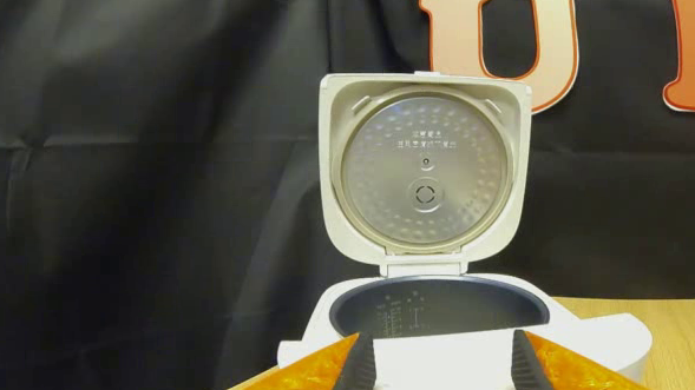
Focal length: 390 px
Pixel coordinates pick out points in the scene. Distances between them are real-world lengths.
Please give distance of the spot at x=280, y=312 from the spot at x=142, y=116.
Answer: 52.7 centimeters.
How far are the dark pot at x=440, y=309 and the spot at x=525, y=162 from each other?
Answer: 22.8 centimeters.
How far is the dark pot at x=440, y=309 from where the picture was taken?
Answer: 43.5 centimeters.
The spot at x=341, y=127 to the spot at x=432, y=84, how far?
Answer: 11.5 centimeters.
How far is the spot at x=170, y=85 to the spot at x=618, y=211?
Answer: 84.6 centimeters.
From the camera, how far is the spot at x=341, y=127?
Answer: 42.0 centimeters.
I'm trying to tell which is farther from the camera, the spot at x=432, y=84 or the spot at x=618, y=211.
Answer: The spot at x=618, y=211.
